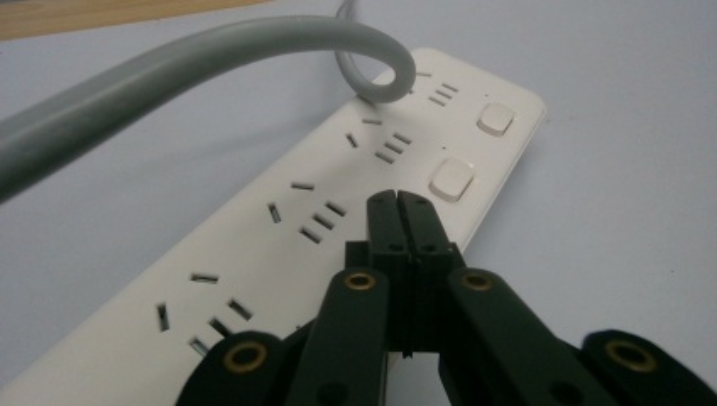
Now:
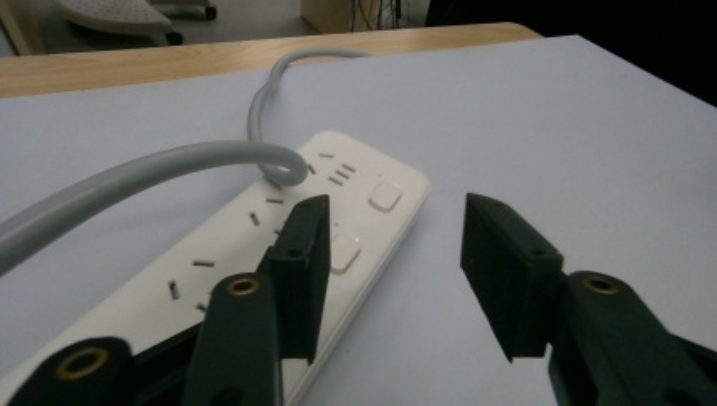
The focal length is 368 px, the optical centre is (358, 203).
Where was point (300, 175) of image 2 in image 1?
[403, 83]
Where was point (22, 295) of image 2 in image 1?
[123, 219]
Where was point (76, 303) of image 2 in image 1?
[172, 229]
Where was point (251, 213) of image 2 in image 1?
[347, 135]
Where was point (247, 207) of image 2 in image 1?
[342, 128]
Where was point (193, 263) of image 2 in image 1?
[291, 185]
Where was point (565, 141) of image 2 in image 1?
[700, 62]
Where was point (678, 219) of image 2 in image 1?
out of view
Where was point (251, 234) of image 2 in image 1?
[350, 156]
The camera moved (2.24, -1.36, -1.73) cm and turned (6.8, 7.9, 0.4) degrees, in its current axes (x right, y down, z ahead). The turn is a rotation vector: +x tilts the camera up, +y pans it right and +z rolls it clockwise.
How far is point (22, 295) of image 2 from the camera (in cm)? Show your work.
In image 1: (123, 219)
Lens distortion: small
With the camera's turn undone = (123, 219) rotated by (-6.8, -7.9, -0.4) degrees = (40, 269)
Disparity in y = 269 - 295 = -26 px
Pixels from centre = 269 - 203 = 66 px
Depth = (focal length * move down - pixels from centre * move ahead) / disparity = (368 * (-1.36) - 66 * (-1.73)) / (-26) = (-500.48 - (-114.18)) / (-26) = -386.3 / (-26) = 14.9 cm
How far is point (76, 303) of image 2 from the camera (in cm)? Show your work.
In image 1: (172, 229)
Lens distortion: small
With the camera's turn undone = (172, 229) rotated by (-6.8, -7.9, -0.4) degrees = (99, 279)
Disparity in y = 279 - 303 = -24 px
Pixels from centre = 279 - 203 = 76 px
Depth = (focal length * move down - pixels from centre * move ahead) / disparity = (368 * (-1.36) - 76 * (-1.73)) / (-24) = (-500.48 - (-131.48)) / (-24) = -369 / (-24) = 15.4 cm
